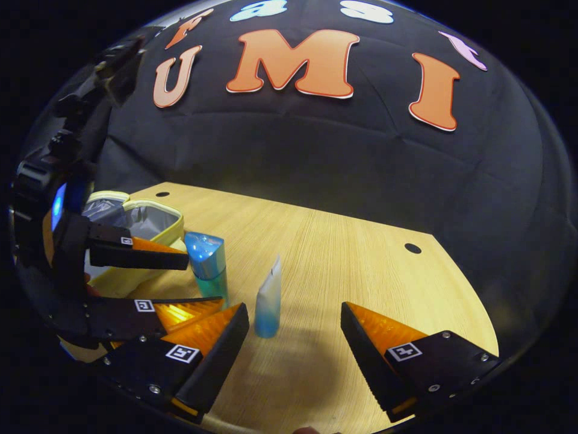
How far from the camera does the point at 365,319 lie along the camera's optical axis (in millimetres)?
107

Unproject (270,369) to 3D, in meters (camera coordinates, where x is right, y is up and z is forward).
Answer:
(-0.021, -0.185, 0.145)

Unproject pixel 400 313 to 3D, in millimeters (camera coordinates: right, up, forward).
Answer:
(173, -168, 229)

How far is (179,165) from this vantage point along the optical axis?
60.2 centimetres

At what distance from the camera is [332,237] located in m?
0.431

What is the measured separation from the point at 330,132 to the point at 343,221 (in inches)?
10.54

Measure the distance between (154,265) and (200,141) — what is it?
0.523 meters

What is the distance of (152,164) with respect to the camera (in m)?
0.625

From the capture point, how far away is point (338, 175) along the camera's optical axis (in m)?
0.491

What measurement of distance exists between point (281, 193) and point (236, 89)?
1.256 feet

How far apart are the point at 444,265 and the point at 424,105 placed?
0.460m

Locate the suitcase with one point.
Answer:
(142, 226)

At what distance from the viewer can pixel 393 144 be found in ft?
1.314

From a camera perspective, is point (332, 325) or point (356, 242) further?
point (356, 242)

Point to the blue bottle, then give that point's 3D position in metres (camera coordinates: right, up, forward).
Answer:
(208, 266), at (-0.074, -0.051, 0.160)

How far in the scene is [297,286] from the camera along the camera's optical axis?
28.1 cm

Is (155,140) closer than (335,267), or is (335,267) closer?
(335,267)

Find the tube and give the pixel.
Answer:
(268, 298)

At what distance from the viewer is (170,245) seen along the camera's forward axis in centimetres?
28.1

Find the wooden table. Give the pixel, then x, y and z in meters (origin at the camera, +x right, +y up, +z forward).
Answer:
(350, 259), at (0.120, -0.094, 0.357)

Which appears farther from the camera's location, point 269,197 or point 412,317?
point 269,197
